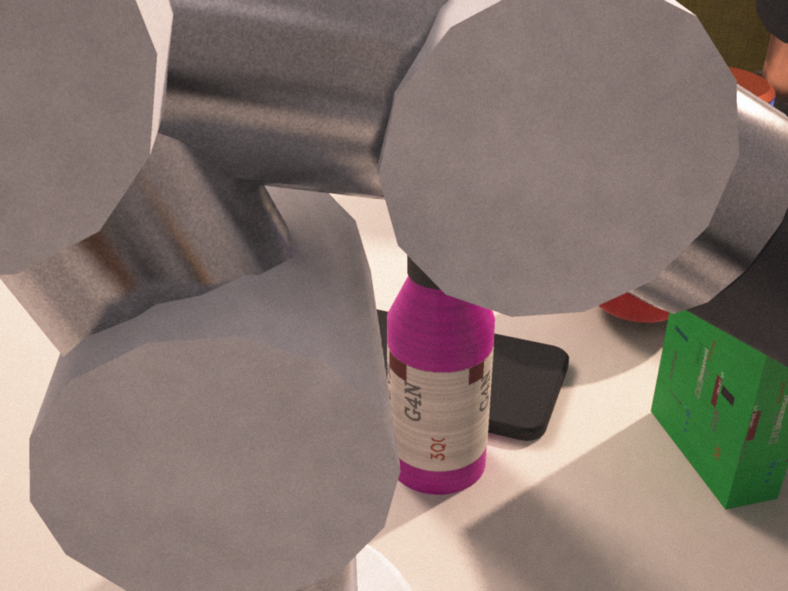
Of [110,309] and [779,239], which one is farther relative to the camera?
[779,239]

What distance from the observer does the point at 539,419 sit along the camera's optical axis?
1.483 feet

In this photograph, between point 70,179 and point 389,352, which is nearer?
point 70,179

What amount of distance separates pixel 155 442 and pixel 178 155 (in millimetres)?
65

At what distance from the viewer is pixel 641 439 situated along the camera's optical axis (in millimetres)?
452

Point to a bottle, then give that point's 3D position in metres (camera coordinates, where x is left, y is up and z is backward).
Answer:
[439,385], at (-0.019, -0.038, -0.385)

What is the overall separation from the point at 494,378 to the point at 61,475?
0.30 meters

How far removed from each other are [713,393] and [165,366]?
29.0 centimetres

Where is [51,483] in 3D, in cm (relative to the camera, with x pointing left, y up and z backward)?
(7.9, -4.3, -20.7)

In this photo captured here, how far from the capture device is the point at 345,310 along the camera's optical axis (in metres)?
0.23

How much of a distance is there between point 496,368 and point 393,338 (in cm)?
11.8

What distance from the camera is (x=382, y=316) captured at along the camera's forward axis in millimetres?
531

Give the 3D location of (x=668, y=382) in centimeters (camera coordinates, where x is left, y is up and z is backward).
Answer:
(-13.6, -4.3, -44.6)

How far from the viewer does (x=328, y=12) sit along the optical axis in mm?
192

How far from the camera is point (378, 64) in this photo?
0.651 feet

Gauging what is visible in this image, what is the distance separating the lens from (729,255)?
237 millimetres

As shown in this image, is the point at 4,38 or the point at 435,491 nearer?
the point at 4,38

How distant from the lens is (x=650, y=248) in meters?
0.23
